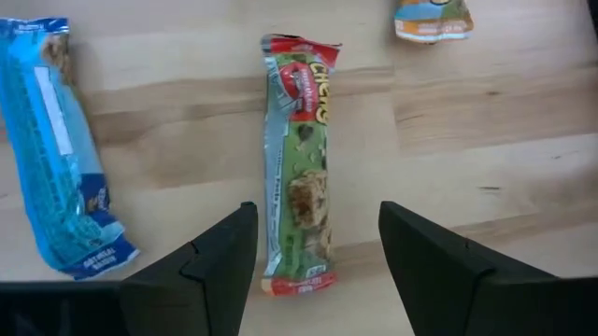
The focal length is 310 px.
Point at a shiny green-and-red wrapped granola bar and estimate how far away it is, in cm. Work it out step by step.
Position in the image: (301, 205)
Edges: (301, 37), (301, 292)
Apparent span = 292 - 37 = 255 px
Real span ≈ 12.5 cm
Distance from the camera = focal length · real span / apparent span = 310 · 12.5 / 255 = 15.2 cm
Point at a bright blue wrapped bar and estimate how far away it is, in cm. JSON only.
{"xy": [58, 149], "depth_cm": 13.8}
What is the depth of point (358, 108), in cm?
17.7
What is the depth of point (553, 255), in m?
0.178
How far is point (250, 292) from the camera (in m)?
0.159
